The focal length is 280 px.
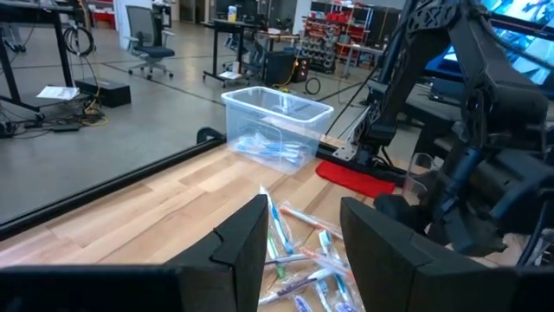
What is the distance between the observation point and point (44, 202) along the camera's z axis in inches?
65.38

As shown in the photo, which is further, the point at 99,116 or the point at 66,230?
the point at 99,116

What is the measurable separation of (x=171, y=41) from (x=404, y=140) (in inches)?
190.28

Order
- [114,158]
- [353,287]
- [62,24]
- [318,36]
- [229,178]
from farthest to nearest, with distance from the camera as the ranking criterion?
1. [318,36]
2. [62,24]
3. [114,158]
4. [229,178]
5. [353,287]

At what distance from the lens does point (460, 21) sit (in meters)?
0.41

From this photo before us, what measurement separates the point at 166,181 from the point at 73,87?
3.06 metres

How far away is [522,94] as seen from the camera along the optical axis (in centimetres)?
31.0

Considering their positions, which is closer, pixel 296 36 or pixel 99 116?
pixel 99 116

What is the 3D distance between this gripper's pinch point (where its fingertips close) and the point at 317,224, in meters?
0.44

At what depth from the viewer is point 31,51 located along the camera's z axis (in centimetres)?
430.1

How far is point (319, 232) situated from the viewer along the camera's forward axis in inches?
20.26

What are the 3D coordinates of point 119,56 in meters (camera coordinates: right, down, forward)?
(-2.784, -1.765, 4.825)

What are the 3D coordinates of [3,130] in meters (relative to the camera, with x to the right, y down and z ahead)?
(-2.208, -0.225, 2.220)

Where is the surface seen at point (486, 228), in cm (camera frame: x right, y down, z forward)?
(24.9, 8.4, 33.3)

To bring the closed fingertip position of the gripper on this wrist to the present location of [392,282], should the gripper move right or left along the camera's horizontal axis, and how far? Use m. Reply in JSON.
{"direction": "right", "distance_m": 0.017}

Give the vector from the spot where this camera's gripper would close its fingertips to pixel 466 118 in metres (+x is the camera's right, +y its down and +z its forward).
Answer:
(0.219, -0.069, 0.232)

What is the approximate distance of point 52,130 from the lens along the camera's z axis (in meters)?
2.43

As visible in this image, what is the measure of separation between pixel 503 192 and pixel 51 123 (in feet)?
10.50

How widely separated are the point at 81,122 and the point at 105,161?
2.676 feet

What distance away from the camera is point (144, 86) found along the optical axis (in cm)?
380.5

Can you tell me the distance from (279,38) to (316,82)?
3.263 feet

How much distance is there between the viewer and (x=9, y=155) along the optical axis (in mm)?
2028

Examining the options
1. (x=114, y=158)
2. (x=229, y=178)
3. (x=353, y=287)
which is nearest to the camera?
(x=353, y=287)

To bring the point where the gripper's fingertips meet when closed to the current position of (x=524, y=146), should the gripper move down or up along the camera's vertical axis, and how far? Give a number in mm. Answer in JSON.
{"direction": "up", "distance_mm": 33}

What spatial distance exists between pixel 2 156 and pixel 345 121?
3215mm

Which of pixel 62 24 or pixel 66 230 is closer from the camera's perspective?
pixel 66 230

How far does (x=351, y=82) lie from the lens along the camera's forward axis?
5101 millimetres
